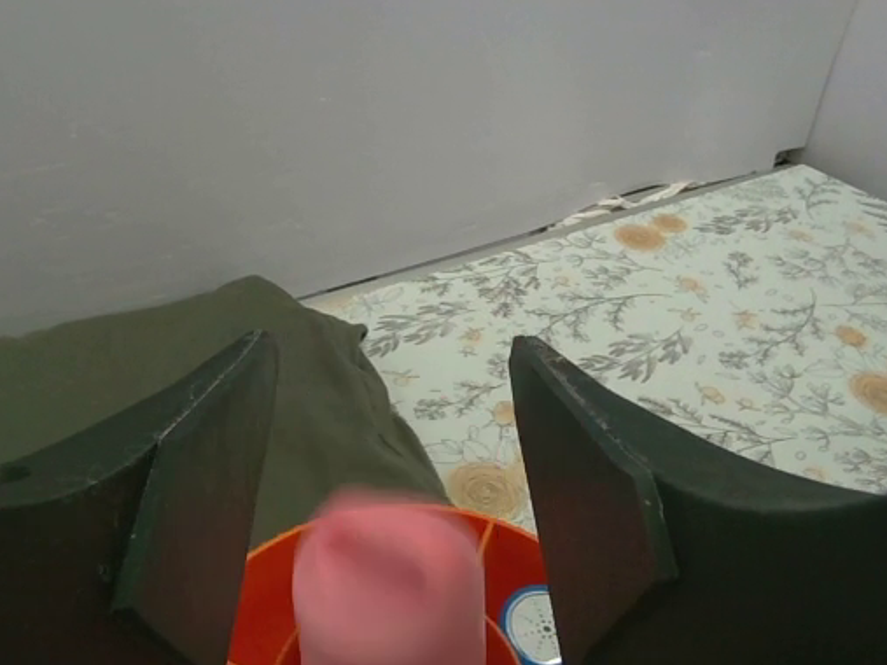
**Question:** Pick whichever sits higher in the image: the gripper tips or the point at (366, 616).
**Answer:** the gripper tips

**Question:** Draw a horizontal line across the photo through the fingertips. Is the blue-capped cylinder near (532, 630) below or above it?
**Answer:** below

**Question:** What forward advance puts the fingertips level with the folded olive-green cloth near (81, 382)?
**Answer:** 10.0 cm

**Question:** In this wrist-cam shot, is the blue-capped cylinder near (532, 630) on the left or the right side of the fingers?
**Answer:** right

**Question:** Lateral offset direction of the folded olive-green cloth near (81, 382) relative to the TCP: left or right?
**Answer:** left

